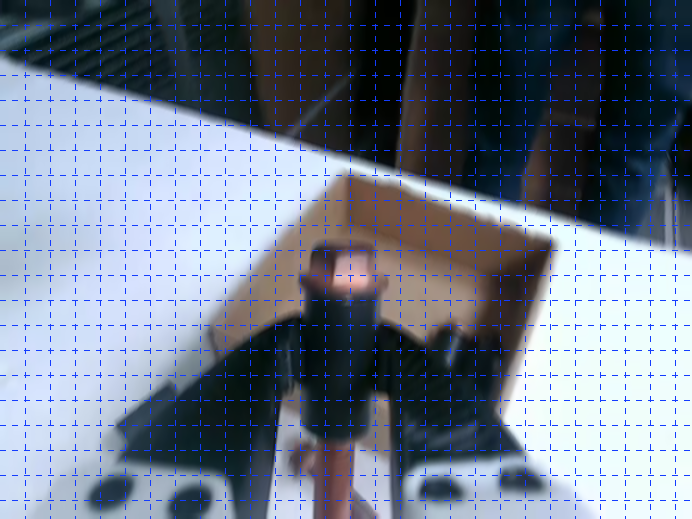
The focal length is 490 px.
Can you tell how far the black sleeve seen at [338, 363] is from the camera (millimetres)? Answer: 123 millimeters.
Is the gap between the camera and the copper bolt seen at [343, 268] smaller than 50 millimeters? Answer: No.
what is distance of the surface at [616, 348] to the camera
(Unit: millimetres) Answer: 313 millimeters.
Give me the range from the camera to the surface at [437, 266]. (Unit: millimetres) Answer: 354 millimeters.
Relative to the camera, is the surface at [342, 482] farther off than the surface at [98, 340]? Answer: No.
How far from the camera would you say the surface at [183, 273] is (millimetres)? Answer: 348 millimeters.
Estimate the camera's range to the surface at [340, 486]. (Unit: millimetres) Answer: 132 millimeters.
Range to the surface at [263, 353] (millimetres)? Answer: 116 millimeters.
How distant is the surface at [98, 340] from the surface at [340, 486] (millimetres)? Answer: 238 millimeters.
